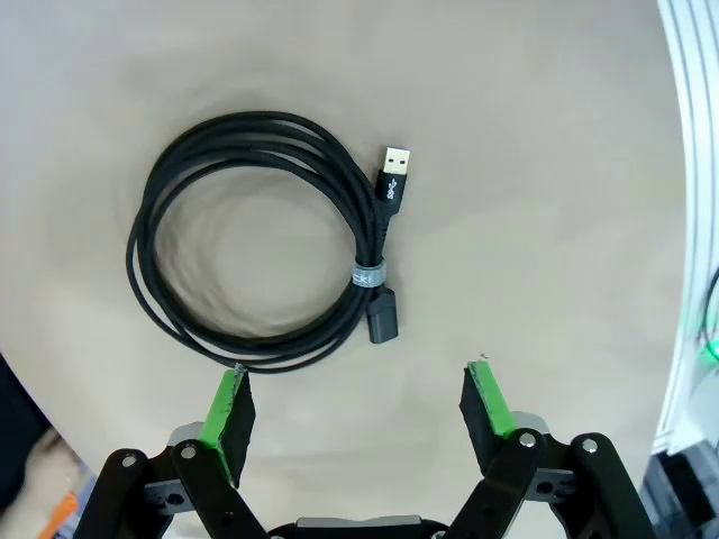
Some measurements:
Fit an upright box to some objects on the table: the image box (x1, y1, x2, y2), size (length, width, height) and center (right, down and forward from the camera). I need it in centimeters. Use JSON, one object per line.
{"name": "coiled black USB cable", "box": [126, 111, 409, 373], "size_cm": [17.0, 16.1, 2.0], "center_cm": [-6.3, -0.4, 22.1]}

